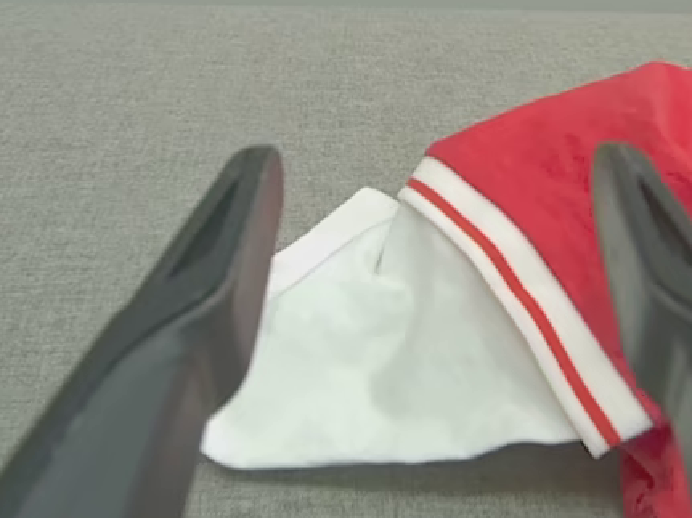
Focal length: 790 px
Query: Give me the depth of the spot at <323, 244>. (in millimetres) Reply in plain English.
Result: From the lens, the spot at <323, 244> is about 270 millimetres away.
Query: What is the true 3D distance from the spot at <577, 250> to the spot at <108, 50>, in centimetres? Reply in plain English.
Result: The distance from the spot at <577, 250> to the spot at <108, 50> is 27.1 centimetres.
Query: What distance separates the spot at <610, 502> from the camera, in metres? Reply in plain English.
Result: The distance from the camera to the spot at <610, 502> is 0.217 metres.
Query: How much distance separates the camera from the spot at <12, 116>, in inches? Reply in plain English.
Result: From the lens, the spot at <12, 116> is about 13.4 inches away.
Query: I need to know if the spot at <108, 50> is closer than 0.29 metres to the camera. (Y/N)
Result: N
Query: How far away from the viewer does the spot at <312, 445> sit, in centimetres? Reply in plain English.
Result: The camera sees the spot at <312, 445> at a depth of 22.4 centimetres.
